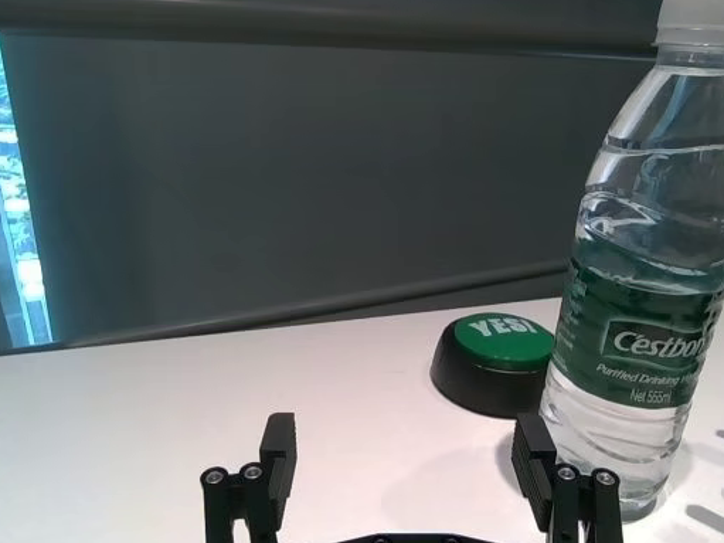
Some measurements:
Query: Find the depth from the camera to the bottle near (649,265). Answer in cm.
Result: 20.5 centimetres
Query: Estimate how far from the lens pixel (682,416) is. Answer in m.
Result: 0.234 metres
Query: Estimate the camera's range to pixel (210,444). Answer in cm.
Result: 29.8 centimetres
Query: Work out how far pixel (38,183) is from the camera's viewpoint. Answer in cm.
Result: 70.5 centimetres
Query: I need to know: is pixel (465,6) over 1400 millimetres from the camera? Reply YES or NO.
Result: NO
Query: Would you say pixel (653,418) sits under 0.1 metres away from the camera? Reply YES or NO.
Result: NO
